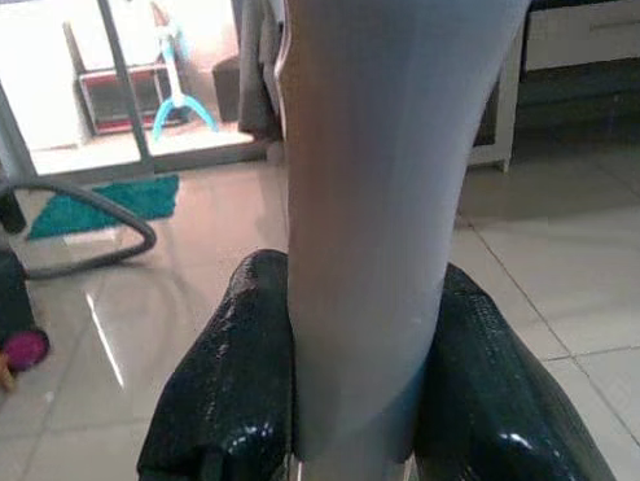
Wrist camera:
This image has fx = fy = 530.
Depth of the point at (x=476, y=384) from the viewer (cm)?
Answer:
Approximately 6.1 cm
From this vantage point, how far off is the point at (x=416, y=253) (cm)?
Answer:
Approximately 5.9 cm
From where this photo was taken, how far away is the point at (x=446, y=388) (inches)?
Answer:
Approximately 2.6 in
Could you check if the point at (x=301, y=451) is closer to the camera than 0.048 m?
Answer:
No
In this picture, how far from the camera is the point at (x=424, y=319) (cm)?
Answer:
Approximately 6.4 cm
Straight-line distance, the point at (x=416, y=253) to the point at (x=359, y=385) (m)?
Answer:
Approximately 0.019 m
